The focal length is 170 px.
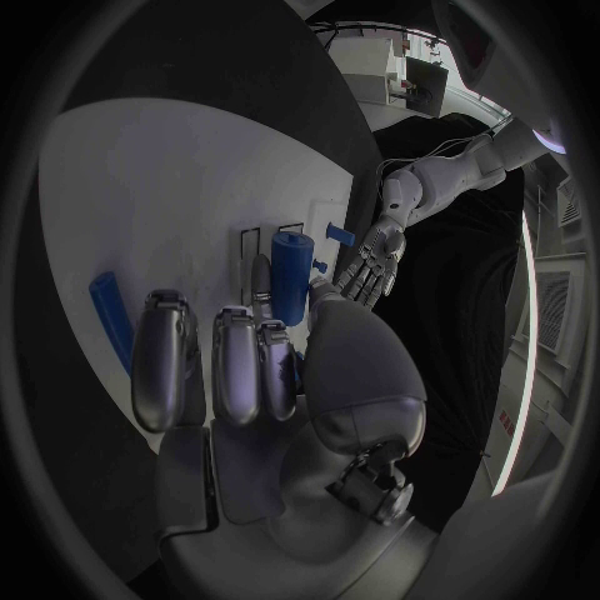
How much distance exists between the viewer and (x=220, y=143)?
8.2 centimetres

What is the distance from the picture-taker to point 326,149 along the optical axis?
0.633ft

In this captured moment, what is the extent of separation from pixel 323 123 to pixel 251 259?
6.57 inches

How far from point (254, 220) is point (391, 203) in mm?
308

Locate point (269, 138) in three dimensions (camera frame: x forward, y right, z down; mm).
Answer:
(112, -22, -104)

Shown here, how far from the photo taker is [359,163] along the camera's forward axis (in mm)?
311

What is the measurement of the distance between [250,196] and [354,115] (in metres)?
0.264

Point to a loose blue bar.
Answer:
(110,319)

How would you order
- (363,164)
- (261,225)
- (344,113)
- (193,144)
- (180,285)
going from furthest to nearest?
(363,164) > (344,113) > (261,225) > (180,285) > (193,144)

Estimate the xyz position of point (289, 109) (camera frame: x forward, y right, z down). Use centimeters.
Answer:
(11.8, -0.6, -14.1)

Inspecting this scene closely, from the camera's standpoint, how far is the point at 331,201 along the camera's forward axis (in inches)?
9.61

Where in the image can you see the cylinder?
(290, 276)

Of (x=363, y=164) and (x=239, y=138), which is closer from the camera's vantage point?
(x=239, y=138)

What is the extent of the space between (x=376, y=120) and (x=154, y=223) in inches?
64.51

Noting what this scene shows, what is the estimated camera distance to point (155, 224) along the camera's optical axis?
0.229 ft

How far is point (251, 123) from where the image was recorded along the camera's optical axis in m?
0.094

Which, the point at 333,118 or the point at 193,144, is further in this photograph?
the point at 333,118

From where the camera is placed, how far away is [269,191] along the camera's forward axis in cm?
13.5

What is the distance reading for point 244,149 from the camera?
0.323ft
